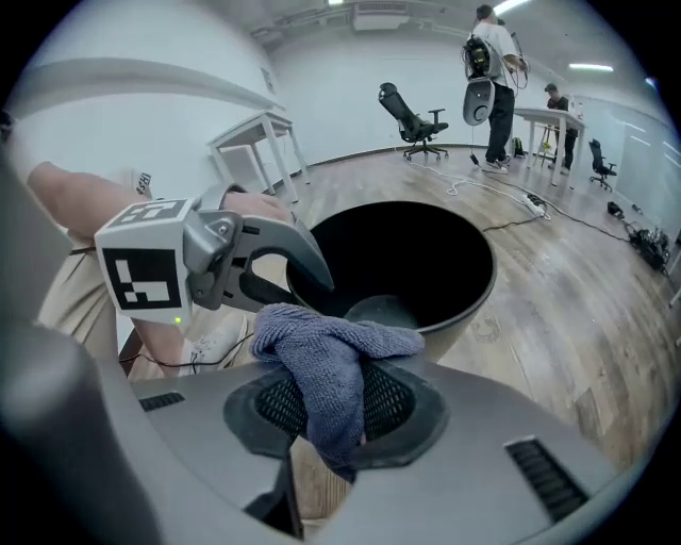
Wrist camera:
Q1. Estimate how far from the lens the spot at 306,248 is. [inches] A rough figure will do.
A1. The camera is 5 in from the spot at 306,248.

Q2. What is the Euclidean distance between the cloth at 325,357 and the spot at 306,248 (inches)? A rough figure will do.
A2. It's about 4 in.

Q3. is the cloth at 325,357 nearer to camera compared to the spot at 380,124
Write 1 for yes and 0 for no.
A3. 1

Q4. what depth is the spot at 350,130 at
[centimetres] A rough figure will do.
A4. I'd estimate 268 cm.

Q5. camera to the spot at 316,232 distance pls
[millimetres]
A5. Roughly 213 mm from the viewpoint.

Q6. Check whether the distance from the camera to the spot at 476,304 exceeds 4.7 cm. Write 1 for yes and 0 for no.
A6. 1

